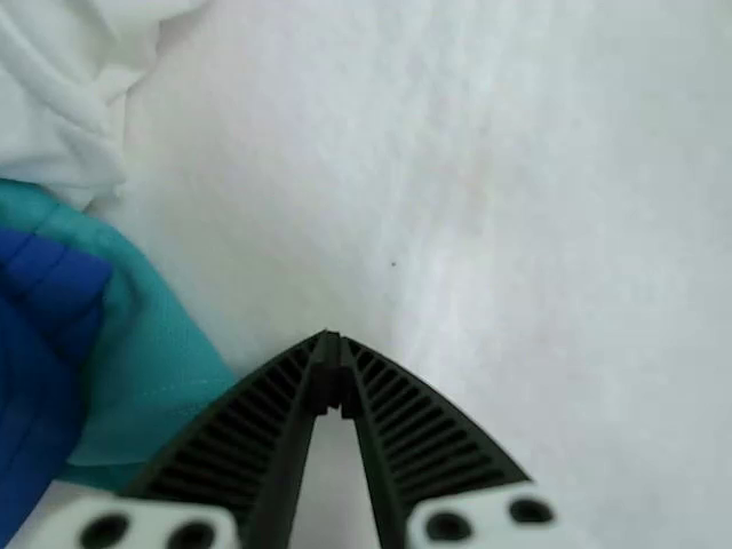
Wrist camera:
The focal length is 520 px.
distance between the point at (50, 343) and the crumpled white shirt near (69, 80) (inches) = 2.4
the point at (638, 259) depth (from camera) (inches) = 4.7
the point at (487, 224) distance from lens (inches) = 5.0
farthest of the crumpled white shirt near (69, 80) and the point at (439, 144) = point at (439, 144)
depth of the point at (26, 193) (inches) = 5.1
